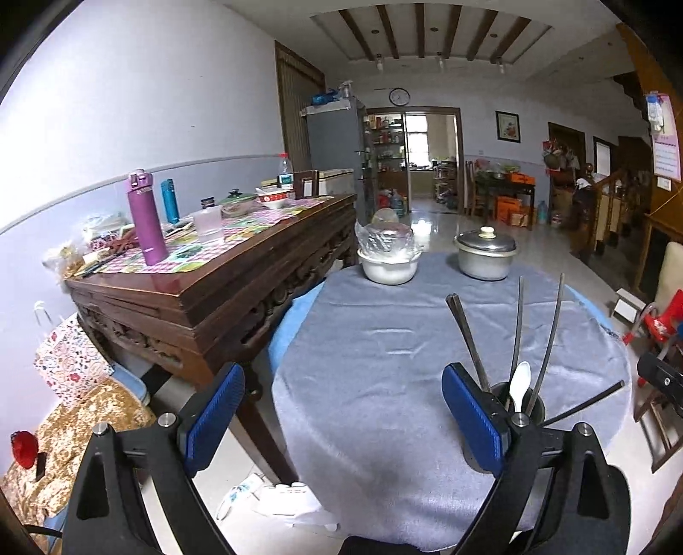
From the viewpoint of this photo, the spot at (304, 103) is 2.723m away.
Of the two, the spot at (503, 430) and the spot at (259, 420), the farther is the spot at (259, 420).
Seen from the camera, the spot at (433, 123) lies further off than the spot at (342, 470) by about 3.606m.
